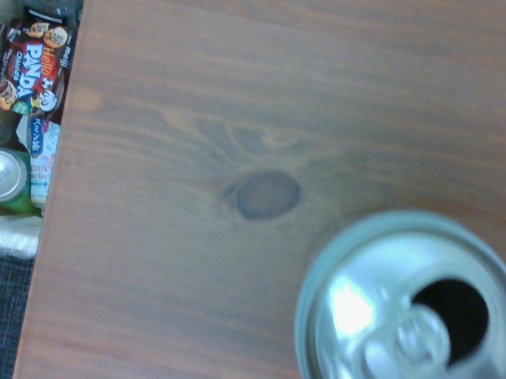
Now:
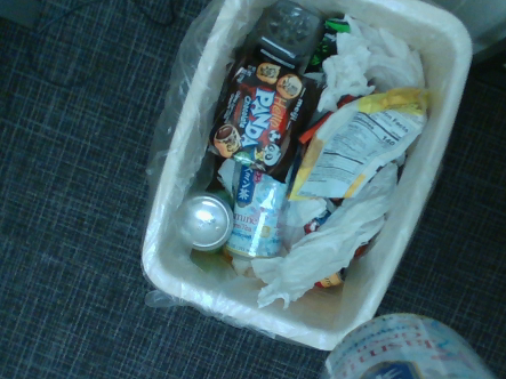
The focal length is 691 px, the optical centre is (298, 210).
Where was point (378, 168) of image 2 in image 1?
hidden
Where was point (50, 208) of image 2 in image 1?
out of view
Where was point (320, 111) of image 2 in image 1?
hidden
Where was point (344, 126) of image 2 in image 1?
hidden
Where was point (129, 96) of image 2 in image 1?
out of view
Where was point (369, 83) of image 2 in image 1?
hidden
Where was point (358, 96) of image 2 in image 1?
hidden
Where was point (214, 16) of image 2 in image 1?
out of view
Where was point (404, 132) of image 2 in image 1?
hidden
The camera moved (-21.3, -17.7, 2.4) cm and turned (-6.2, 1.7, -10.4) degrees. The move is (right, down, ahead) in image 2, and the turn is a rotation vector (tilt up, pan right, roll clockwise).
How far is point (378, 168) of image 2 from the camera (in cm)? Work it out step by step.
Same point in image 1: hidden, so can't triangulate
Depth by eye ≈ 62.8 cm
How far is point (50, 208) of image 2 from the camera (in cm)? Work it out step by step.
Same point in image 1: out of view, so can't triangulate
Depth by eye ≈ 95.1 cm
